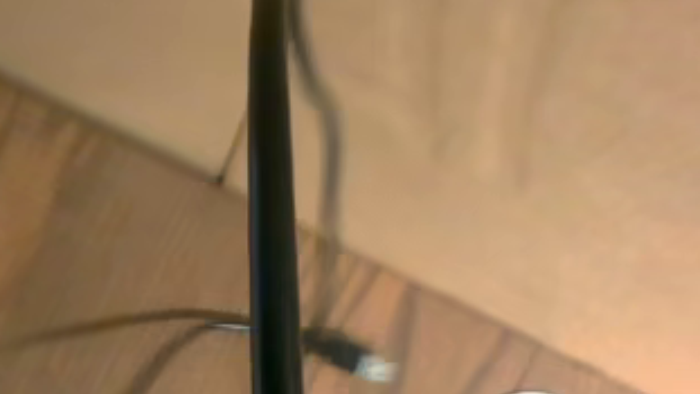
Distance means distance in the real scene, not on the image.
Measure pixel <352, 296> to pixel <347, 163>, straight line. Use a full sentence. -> The vector from pixel <352, 296> to pixel <347, 163> has a length of 10.4 cm.
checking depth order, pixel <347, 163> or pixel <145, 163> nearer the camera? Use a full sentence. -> Between pixel <347, 163> and pixel <145, 163>, the one closer to the camera is pixel <347, 163>.
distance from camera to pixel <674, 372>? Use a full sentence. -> Along the camera's viewing axis, pixel <674, 372> is 39.9 cm out.
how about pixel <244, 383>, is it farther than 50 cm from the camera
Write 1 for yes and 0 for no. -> 0
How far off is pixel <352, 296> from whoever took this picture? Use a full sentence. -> From the lens, pixel <352, 296> is about 41.2 cm away.
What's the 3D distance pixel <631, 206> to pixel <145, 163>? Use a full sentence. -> Pixel <631, 206> and pixel <145, 163> are 25.0 cm apart.
